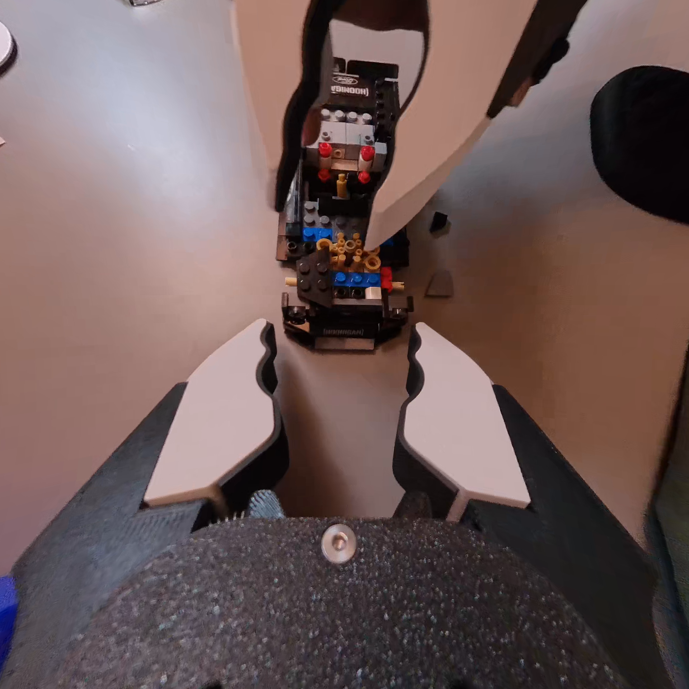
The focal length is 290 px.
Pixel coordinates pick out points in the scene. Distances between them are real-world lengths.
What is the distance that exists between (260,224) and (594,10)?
0.375 m

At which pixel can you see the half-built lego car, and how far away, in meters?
(345, 238), 0.148 meters

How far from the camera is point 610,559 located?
51 millimetres

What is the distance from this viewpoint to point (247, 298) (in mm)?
161

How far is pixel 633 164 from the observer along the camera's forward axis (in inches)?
7.81

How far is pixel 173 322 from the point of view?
153 millimetres

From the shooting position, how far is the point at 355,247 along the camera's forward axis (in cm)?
13.8

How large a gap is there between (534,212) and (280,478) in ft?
0.747

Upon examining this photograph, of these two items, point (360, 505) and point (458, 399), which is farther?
point (360, 505)

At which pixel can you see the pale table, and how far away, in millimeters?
(130, 223), 165 millimeters

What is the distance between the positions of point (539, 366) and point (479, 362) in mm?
37

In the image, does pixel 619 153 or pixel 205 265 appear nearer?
pixel 205 265

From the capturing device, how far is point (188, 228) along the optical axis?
0.168 m

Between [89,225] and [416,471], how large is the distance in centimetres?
20.8

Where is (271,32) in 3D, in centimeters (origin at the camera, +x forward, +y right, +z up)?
(8.3, -2.1, 8.9)

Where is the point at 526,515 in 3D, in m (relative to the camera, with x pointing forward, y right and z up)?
(0.058, 0.036, -0.034)

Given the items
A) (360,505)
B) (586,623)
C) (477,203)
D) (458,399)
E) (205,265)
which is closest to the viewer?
(586,623)

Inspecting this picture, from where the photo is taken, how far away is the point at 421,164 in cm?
9.3

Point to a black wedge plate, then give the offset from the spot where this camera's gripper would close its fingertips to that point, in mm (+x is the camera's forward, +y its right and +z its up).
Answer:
[315, 277], offset (-7, -13, 22)

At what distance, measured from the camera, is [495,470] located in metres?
0.065
